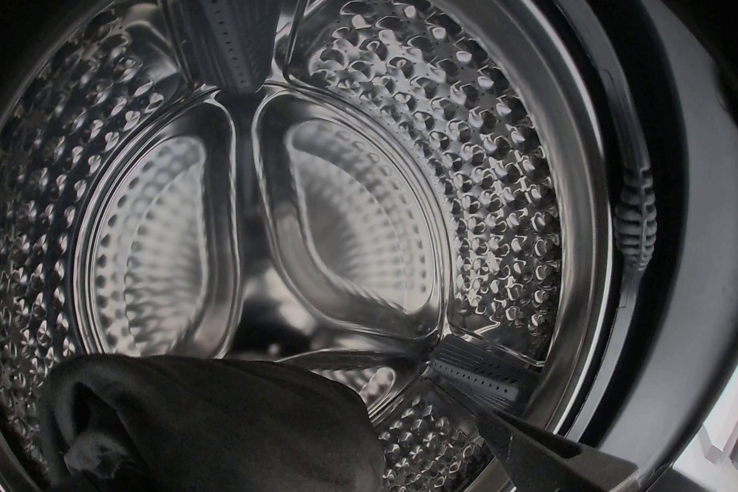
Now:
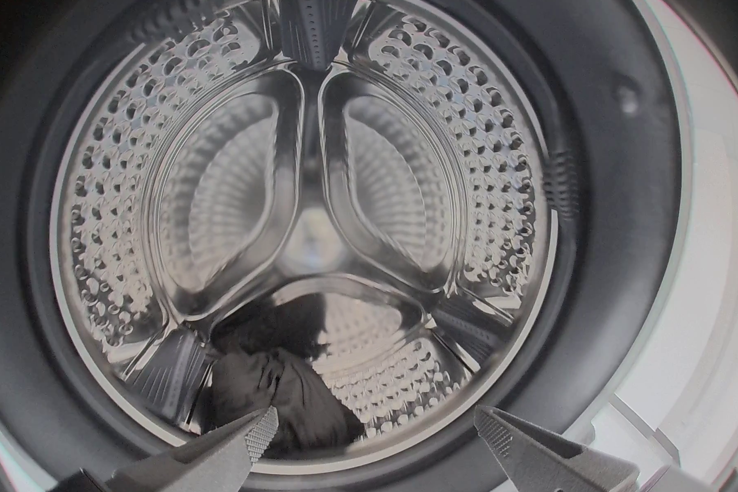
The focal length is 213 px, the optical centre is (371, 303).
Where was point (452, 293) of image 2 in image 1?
[446, 334]
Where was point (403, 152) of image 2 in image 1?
[363, 181]
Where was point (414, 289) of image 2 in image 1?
[402, 339]
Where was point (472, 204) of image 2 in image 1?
[453, 230]
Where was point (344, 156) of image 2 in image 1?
[291, 197]
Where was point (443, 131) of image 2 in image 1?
[407, 149]
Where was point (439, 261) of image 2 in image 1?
[425, 300]
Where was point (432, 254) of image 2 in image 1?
[415, 292]
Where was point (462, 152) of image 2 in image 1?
[433, 170]
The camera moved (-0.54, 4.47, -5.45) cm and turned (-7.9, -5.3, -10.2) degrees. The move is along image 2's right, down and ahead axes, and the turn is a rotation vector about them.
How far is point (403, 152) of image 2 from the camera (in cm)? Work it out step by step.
Same point in image 1: (363, 181)
Lens distortion: too large to triangulate
Estimated depth ≈ 26.1 cm
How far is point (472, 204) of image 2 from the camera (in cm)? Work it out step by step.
Same point in image 1: (453, 230)
Lens distortion: too large to triangulate
Estimated depth ≈ 26.7 cm
